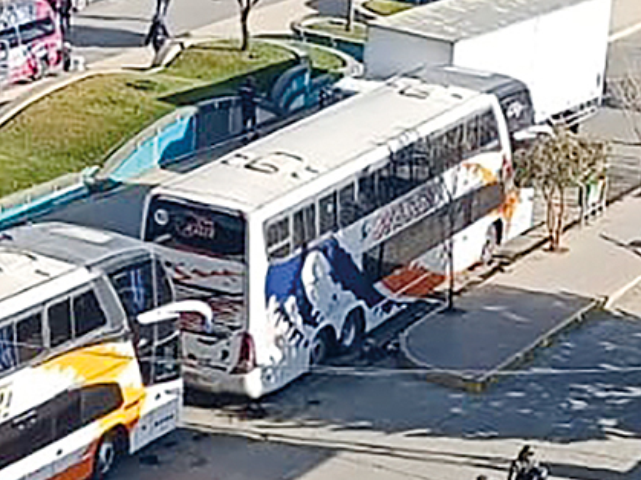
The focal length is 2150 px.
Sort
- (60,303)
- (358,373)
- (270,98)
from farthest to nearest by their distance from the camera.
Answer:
(270,98) > (358,373) > (60,303)

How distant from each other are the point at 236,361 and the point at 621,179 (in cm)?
1214

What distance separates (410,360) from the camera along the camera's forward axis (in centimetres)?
2758

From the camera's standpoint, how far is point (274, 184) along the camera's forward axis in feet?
84.9

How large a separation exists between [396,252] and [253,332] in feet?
11.0

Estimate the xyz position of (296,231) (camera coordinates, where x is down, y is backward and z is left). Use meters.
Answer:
(-0.10, -25.77, 0.29)

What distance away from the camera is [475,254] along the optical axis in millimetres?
30457

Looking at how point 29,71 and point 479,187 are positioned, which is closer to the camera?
point 479,187

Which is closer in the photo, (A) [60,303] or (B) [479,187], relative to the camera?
(A) [60,303]

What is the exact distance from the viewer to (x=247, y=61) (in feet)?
130

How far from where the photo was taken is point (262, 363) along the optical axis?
25.8 meters

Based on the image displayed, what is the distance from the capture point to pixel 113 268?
2363 centimetres

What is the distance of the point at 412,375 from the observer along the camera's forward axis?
2726 cm

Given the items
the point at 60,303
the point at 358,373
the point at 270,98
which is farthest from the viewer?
the point at 270,98

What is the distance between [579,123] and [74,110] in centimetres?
904

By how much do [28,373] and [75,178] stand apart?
11244 mm

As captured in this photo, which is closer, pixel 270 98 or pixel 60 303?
pixel 60 303

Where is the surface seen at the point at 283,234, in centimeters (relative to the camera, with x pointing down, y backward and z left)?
(-6, -2555, 44)

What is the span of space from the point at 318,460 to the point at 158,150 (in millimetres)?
11349

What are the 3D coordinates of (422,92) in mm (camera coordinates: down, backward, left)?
(-2028, -29742, -1408)

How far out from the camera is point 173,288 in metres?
25.1

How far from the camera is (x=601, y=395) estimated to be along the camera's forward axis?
26930 mm

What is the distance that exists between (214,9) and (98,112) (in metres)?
10.2
